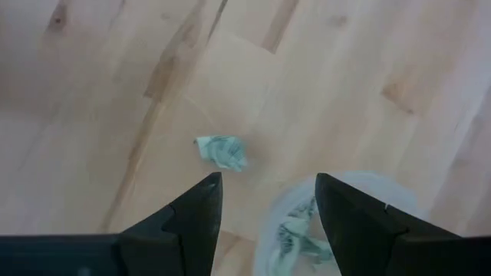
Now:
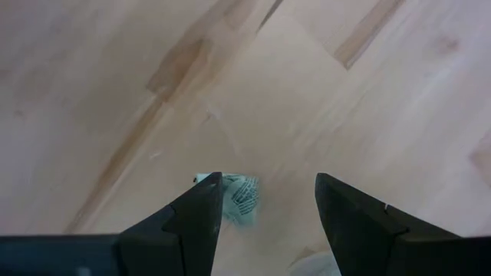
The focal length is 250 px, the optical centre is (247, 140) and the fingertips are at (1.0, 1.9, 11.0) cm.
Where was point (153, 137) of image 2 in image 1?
[157, 127]
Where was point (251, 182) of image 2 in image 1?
[238, 139]
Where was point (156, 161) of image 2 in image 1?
[162, 142]
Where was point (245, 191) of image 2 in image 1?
[236, 145]
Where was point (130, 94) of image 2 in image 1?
[135, 102]
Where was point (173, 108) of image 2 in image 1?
[165, 106]
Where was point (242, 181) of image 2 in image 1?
[233, 139]
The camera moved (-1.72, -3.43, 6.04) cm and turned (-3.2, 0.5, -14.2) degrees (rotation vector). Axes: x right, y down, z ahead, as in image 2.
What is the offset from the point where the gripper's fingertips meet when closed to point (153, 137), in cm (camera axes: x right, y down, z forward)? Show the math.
In image 1: (157, 127)
Lens distortion: small
Corrected for the turn = (157, 127) rotated by (3.2, -0.5, 14.2) degrees = (162, 91)
Shift in y = 91 − 137 = -46 px
Pixels from centre = 91 − 140 = -49 px
Depth = (focal length × move down − pixels from centre × move ahead) / shift = (250 × (-3.43) − (-49) × 6.04) / (-46) = (-857.5 − (-295.96)) / (-46) = -561.54 / (-46) = 12.2 cm
Right of the camera = (x − centre x) × depth / focal length = (153 − 247) × 12.2 / 250 = -4.6 cm
Down from the camera = (y − centre y) × depth / focal length = (137 − 140) × 12.2 / 250 = -0.1 cm
From the fingertips = (right, down, depth) − fingertips = (-4.6, -0.1, 12.2) − (1.0, 1.9, 11.0) = (-5.6, -2.0, 1.2) cm
Is that point where the fingertips would close? no
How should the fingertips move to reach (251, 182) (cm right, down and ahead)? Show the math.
In image 1: (238, 139)
Lens distortion: small
Corrected for the turn = (238, 139) rotated by (3.2, -0.5, 14.2) degrees = (238, 123)
Shift in y = 123 − 182 = -59 px
Pixels from centre = 123 − 140 = -17 px
Depth = (focal length × move down − pixels from centre × move ahead) / shift = (250 × (-3.43) − (-17) × 6.04) / (-59) = (-857.5 − (-102.68)) / (-59) = -754.82 / (-59) = 12.8 cm
Right of the camera = (x − centre x) × depth / focal length = (251 − 247) × 12.8 / 250 = 0.2 cm
Down from the camera = (y − centre y) × depth / focal length = (182 − 140) × 12.8 / 250 = 2.2 cm
From the fingertips = (right, down, depth) − fingertips = (0.2, 2.2, 12.8) − (1.0, 1.9, 11.0) = (-0.8, 0.3, 1.8) cm
Is that point where the fingertips would close? no
